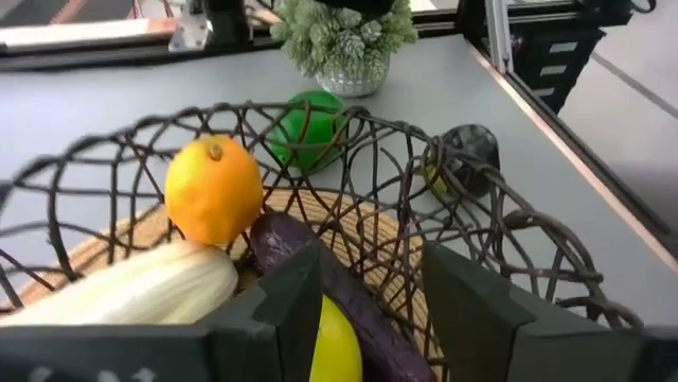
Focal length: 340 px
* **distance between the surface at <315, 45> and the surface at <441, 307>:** 31.7 cm
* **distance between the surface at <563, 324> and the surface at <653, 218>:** 33.7 cm
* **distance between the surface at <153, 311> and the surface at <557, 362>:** 18.2 cm
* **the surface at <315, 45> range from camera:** 34.4 cm
